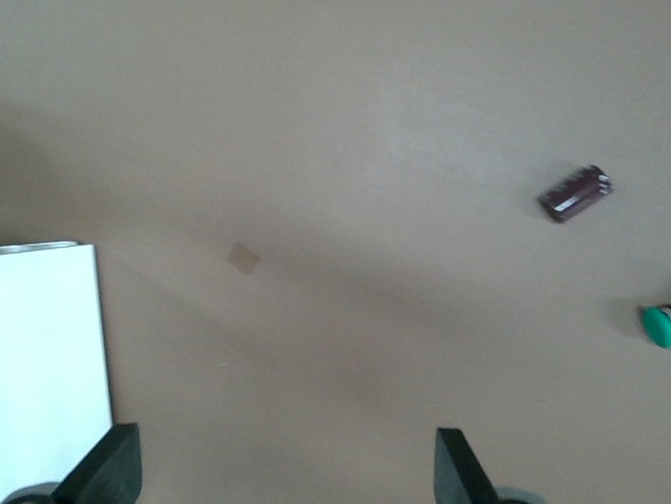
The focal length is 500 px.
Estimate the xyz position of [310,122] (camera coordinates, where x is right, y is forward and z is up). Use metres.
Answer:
(-0.024, 0.487, 0.125)

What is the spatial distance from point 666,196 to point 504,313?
0.578ft

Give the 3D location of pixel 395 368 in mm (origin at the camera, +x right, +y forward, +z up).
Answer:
(60, 504, -116)

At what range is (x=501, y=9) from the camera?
0.452 metres

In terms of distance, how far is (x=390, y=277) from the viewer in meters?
0.494

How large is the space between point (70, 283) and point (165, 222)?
0.109 meters

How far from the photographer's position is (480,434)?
50.1cm

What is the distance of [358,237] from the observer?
0.493 meters

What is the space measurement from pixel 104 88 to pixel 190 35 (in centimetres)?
10.6

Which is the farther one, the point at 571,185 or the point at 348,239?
the point at 348,239

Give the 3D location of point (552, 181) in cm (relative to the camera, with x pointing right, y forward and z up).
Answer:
(19.9, 46.4, 6.5)

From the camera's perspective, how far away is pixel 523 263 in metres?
0.476

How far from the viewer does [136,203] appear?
20.49 inches

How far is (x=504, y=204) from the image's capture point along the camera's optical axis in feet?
1.549

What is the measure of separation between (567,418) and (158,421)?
0.425m

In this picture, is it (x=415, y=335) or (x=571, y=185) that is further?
(x=415, y=335)

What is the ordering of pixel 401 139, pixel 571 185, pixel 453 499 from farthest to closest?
pixel 401 139, pixel 571 185, pixel 453 499

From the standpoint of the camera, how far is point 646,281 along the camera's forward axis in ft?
1.521

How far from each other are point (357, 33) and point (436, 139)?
0.124 m

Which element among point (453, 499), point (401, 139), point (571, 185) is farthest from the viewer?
point (401, 139)

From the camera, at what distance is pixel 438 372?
1.638ft

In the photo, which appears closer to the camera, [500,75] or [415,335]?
[500,75]

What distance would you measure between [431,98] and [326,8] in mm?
130
